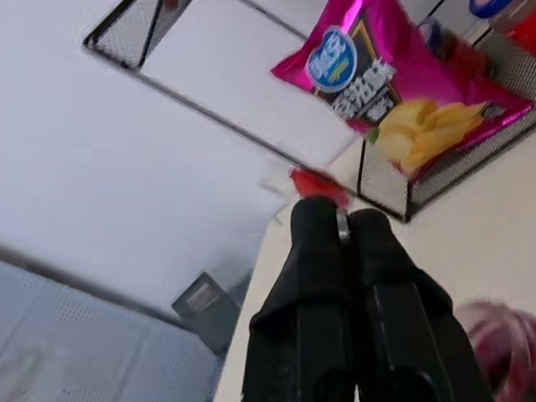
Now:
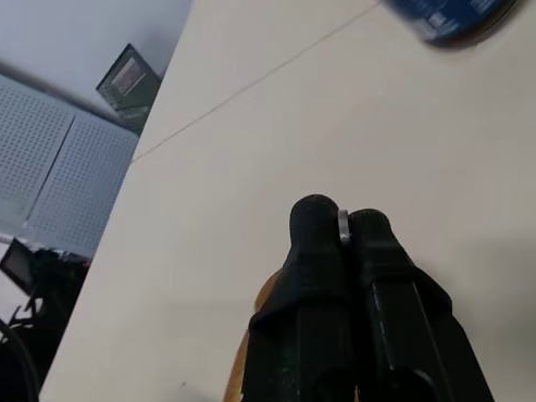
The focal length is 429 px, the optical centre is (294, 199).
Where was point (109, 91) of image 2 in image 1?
[183, 309]
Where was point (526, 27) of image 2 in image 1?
out of view
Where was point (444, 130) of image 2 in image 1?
out of view
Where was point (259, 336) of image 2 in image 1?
on the gripper
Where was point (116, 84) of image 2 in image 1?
[190, 303]
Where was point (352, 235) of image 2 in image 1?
on the gripper
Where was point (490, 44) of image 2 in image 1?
out of view
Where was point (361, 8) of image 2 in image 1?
hidden
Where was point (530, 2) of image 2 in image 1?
out of view
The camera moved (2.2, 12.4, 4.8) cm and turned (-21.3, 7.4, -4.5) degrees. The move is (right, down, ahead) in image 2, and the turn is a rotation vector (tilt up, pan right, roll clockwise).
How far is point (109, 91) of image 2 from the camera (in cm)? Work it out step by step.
In image 1: (183, 309)
Lens distortion: small
With the camera's turn undone = (183, 309) rotated by (21.3, -7.4, 4.5) degrees = (122, 137)
Parallax in y = 137 − 91 = 46 px
Pixels from centre = 137 − 199 = -62 px
Depth = (focal length × move down − pixels from centre × move ahead) ÷ parallax = (429 × 12.4 − (-62) × 4.8) ÷ 46 = (5319.6 − (-297.6)) ÷ 46 = 5617.2 ÷ 46 = 122.1 cm
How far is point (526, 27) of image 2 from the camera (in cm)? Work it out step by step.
In image 1: out of view, so can't triangulate
Depth by eye ≈ 17.5 cm
